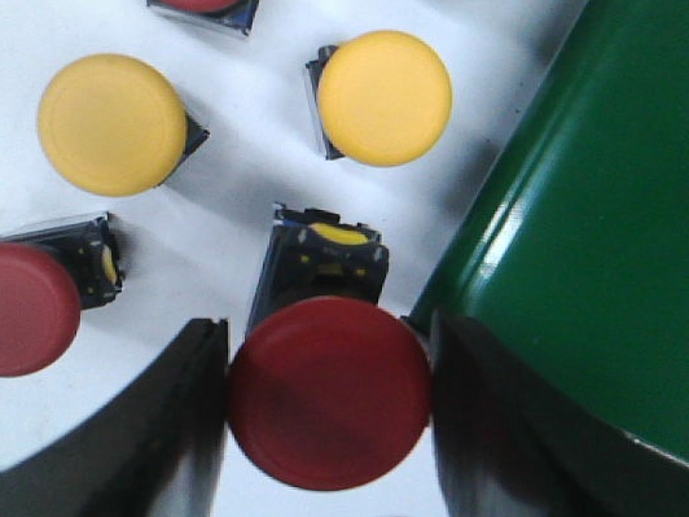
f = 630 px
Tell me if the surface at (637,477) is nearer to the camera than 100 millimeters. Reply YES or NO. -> YES
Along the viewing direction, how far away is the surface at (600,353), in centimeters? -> The depth is 20.9 centimeters.
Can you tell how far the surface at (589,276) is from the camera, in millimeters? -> The camera is 203 millimeters from the surface at (589,276).
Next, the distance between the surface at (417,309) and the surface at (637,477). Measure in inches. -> Estimated: 5.4 inches.
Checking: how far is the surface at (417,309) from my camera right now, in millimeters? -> It's roughly 206 millimeters from the lens.
